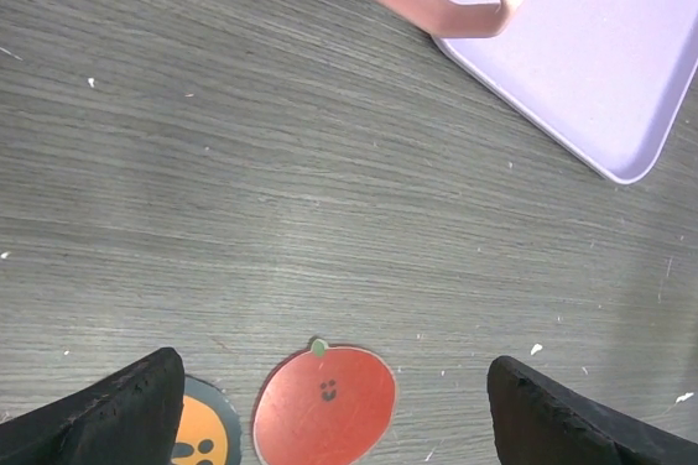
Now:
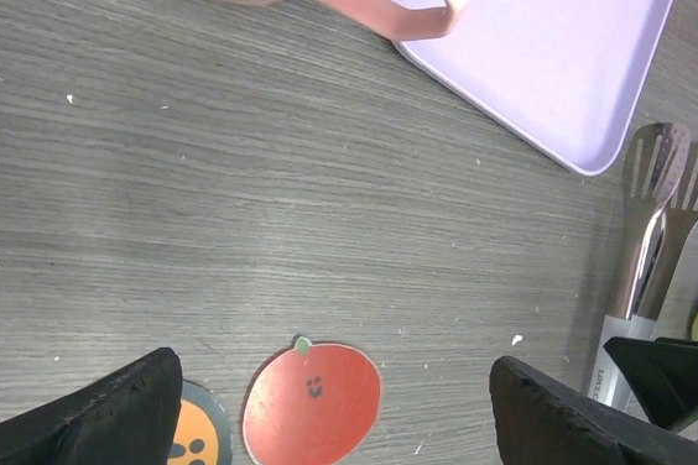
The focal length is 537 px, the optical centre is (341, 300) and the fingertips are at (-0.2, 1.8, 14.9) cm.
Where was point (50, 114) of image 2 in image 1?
[69, 98]
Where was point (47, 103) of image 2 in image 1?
[67, 86]
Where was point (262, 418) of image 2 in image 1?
[273, 420]
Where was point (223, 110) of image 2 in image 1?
[250, 100]
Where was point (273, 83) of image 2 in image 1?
[305, 74]
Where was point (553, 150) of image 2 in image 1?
[589, 156]
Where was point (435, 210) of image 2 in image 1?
[462, 213]
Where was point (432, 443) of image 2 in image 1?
[443, 450]
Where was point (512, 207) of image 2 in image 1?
[542, 213]
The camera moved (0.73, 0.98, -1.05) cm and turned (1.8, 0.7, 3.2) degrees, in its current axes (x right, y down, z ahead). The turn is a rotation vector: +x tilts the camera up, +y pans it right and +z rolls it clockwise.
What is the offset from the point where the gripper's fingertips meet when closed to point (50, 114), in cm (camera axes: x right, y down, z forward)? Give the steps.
Match in image 1: (69, 98)
Lens distortion: small
Corrected for the turn = (69, 98) rotated by (-1.8, -0.7, -3.2) degrees = (53, 131)
Shift in y = 131 - 114 = 17 px
Pixels from centre = 131 - 300 = -169 px
Depth = (focal length * move down - pixels from centre * move ahead) / shift = (537 * 0.98 - (-169) * (-1.05)) / 17 = (526.26 - 177.45) / 17 = 348.81 / 17 = 20.5 cm
Right of the camera: about -11.3 cm
Down from the camera: about -7.2 cm
Offset = (right, down, depth) - fingertips = (-11.3, -7.2, 20.5) - (-0.2, 1.8, 14.9) = (-11.1, -9.0, 5.6) cm
Would closing now pinch that exact spot? no
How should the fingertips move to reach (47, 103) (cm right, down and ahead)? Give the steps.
Match in image 1: (67, 86)
Lens distortion: small
Corrected for the turn = (67, 86) rotated by (-1.8, -0.7, -3.2) degrees = (51, 120)
Shift in y = 120 - 103 = 17 px
Pixels from centre = 120 - 300 = -180 px
Depth = (focal length * move down - pixels from centre * move ahead) / shift = (537 * 0.98 - (-180) * (-1.05)) / 17 = (526.26 - 189) / 17 = 337.26 / 17 = 19.8 cm
Right of the camera: about -11.0 cm
Down from the camera: about -7.4 cm
Offset = (right, down, depth) - fingertips = (-11.0, -7.4, 19.8) - (-0.2, 1.8, 14.9) = (-10.8, -9.2, 4.9) cm
Would closing now pinch that exact spot? no
